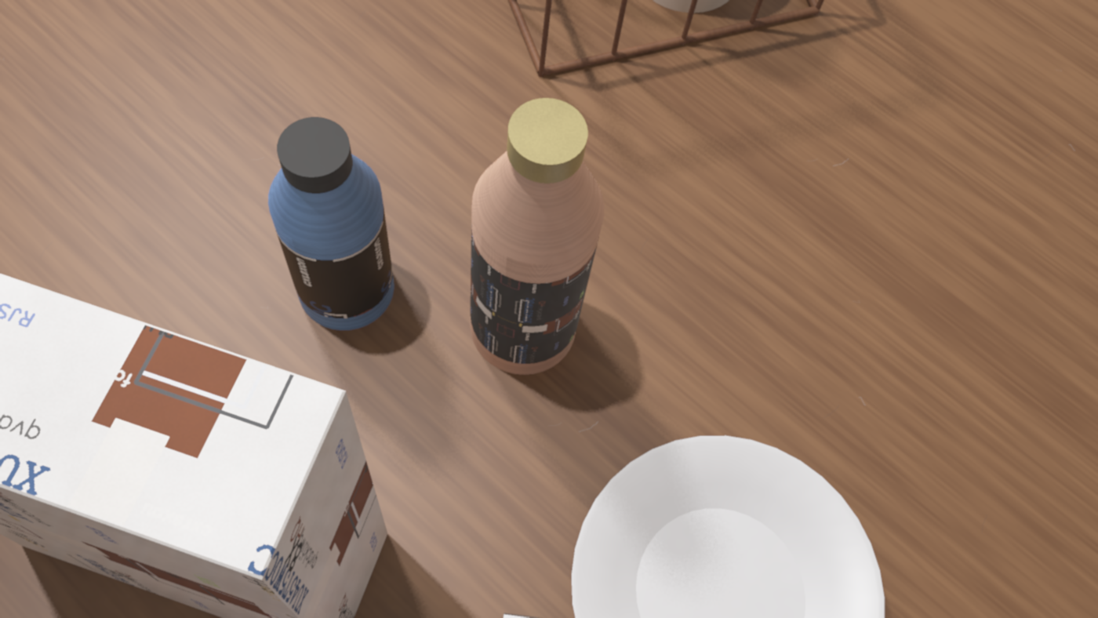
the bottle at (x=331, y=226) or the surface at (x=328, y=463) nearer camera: surface at (x=328, y=463)
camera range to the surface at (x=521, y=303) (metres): 0.457
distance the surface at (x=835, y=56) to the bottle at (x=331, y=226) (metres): 0.355
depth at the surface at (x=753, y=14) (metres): 0.632
